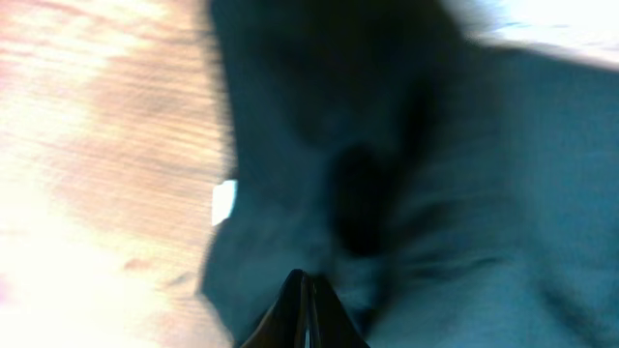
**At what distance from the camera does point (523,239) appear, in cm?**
approx. 13.5cm

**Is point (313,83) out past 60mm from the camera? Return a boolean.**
true

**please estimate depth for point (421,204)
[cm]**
approx. 13.7cm

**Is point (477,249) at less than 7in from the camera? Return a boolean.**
true

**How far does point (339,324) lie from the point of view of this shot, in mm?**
approx. 62mm

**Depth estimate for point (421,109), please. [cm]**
approx. 11.5cm

